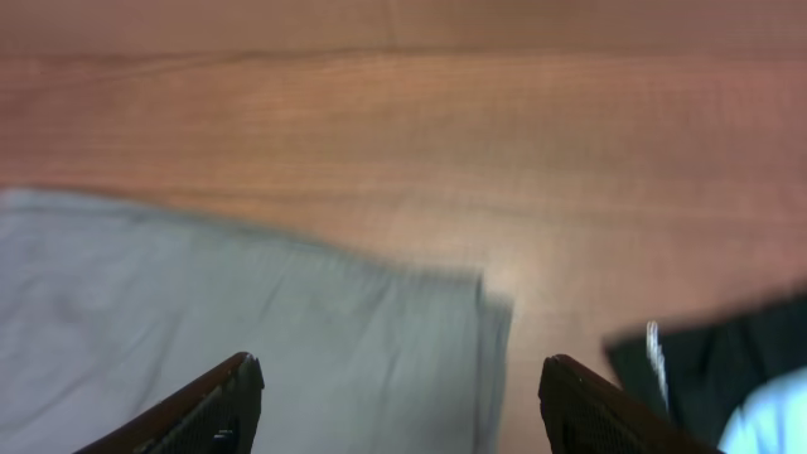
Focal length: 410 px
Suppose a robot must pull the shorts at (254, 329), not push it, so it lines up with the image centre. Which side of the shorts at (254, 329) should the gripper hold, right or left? right
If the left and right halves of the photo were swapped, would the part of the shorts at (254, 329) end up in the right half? yes
